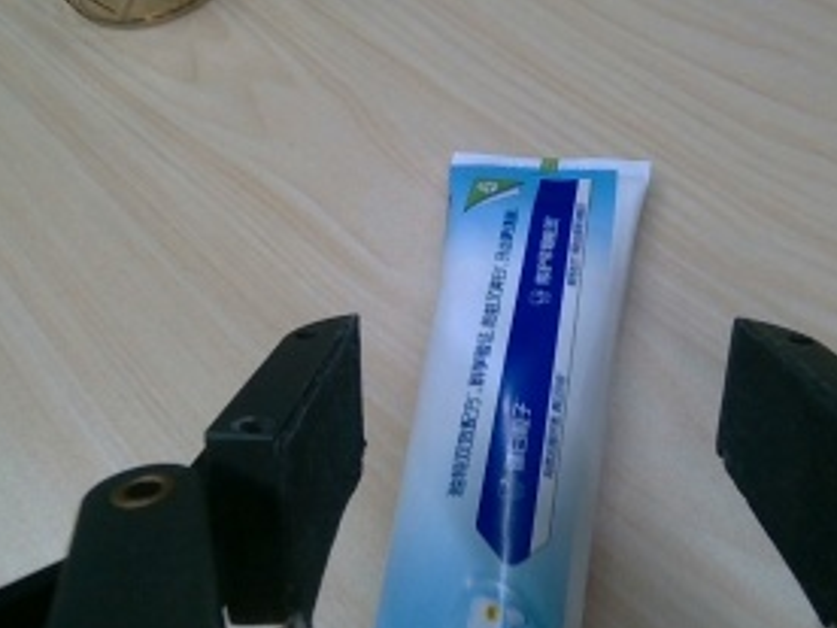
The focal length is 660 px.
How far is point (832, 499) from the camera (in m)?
0.073
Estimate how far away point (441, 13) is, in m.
0.242
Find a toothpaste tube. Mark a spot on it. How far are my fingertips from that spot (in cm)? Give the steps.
Where the fingertips would meet: pixel (530, 350), depth ~ 11.2 cm
Toothpaste tube: pixel (489, 547), depth ~ 13.4 cm
Ahead = object depth - fingertip depth = 13.4 - 11.2 = 2.2 cm
Right of the fingertips ~ -0.6 cm
Down from the fingertips ~ 4.1 cm
Distance = sqrt(ahead**2 + right**2 + down**2) = sqrt(2.2**2 + (-0.6)**2 + 4.1**2) = 4.7 cm
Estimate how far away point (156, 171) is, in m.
0.217
